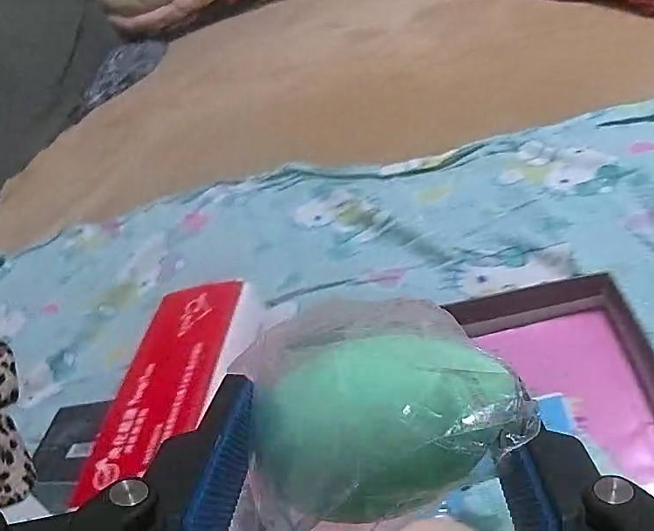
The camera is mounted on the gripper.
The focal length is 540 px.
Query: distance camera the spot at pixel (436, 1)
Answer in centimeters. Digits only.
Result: 112.2
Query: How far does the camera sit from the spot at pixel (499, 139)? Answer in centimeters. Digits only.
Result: 53.8
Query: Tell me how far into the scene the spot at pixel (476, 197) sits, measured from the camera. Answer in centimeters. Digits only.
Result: 48.4
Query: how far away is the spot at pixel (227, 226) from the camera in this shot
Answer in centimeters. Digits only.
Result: 58.3
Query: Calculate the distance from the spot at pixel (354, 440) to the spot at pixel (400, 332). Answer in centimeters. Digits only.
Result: 2.7
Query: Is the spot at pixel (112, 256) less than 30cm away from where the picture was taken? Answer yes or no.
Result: No
